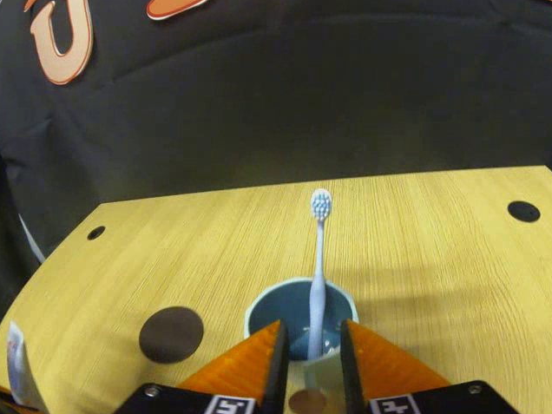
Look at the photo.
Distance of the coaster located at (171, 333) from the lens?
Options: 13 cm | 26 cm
26 cm
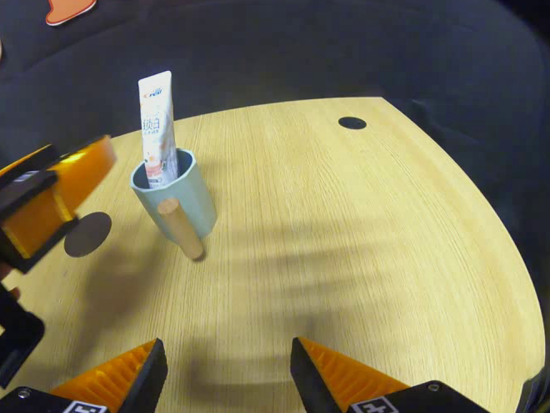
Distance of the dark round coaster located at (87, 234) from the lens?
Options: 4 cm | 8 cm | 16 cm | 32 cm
32 cm
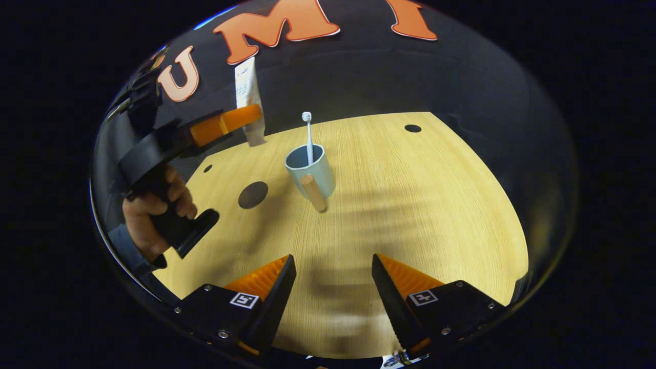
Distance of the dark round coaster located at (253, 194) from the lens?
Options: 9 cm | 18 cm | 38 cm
38 cm
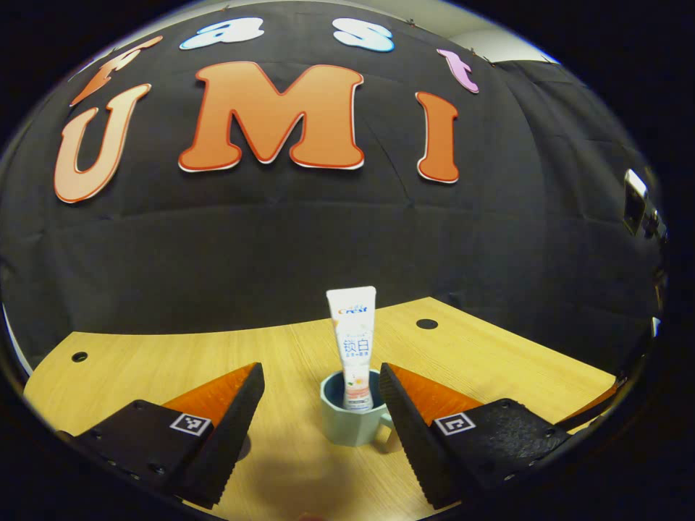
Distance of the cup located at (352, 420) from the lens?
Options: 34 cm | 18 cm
18 cm
